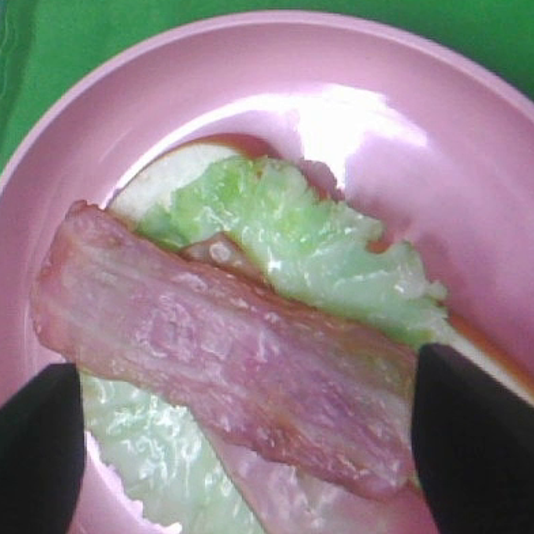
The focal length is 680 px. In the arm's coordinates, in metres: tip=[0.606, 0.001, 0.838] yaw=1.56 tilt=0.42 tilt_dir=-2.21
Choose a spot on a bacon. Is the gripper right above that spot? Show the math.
Bacon: pixel (303, 386)
Going straight down, the gripper lands at: (319, 311)
Offset right in the image ≈ -0.004 m
Offset up in the image ≈ -0.021 m
Image right, in the arm's axes = (cos(yaw), sin(yaw)) = (cos(1.56), sin(1.56)) = (0.011, 1.000)
Image up, in the arm's axes = (-sin(yaw), cos(yaw)) = (-1.000, 0.011)
Move = offset right × image right + offset up × image up = -0.004 × (0.011, 1.000) + (-0.021) × (-1.000, 0.011) = (0.021, -0.004) m
Target = tip + move = (0.606, 0.001) + (0.021, -0.004) = (0.627, -0.003) m
Distance to move = √(0.021² + (-0.004)²) = 0.021 m
Lined up (within 0.02 m)? 0.021 ≥ 0.02, so no
